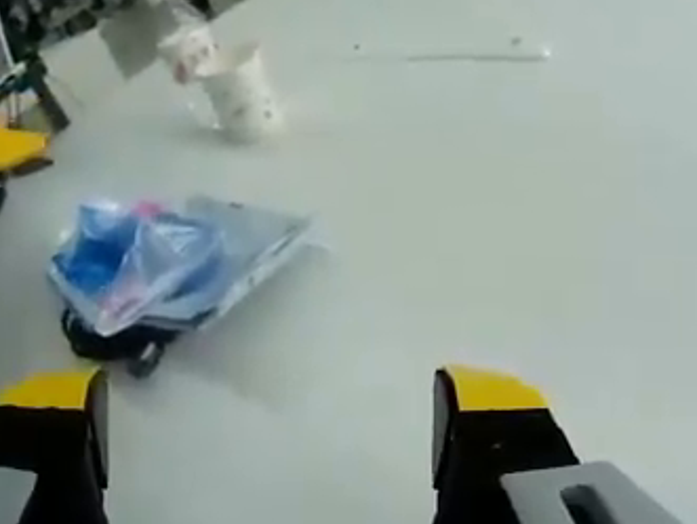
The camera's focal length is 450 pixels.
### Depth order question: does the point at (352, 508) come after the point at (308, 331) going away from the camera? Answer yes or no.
No.

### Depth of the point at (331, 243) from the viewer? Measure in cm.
29.4

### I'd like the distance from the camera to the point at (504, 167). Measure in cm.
29.3

